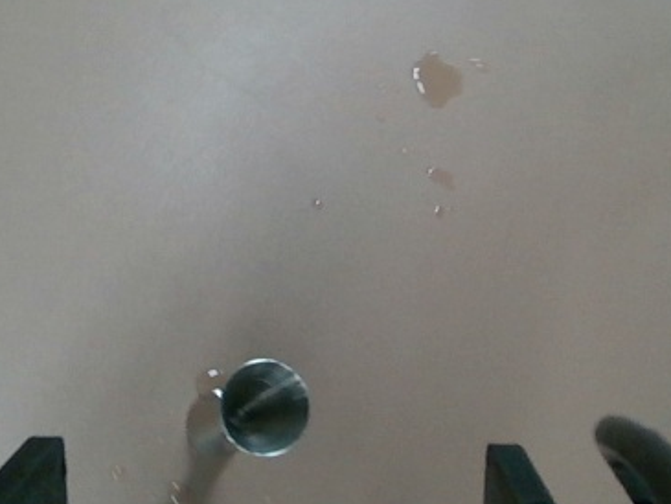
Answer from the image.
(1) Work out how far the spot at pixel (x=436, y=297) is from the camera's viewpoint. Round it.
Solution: Roughly 56cm.
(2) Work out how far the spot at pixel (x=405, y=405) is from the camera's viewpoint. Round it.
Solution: Roughly 52cm.
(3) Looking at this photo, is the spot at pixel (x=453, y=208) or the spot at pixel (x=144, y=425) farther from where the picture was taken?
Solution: The spot at pixel (x=453, y=208).
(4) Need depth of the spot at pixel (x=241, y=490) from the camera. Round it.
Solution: Roughly 46cm.
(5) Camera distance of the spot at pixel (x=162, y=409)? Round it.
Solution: Roughly 46cm.
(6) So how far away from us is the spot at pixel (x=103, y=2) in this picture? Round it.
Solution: Roughly 52cm.
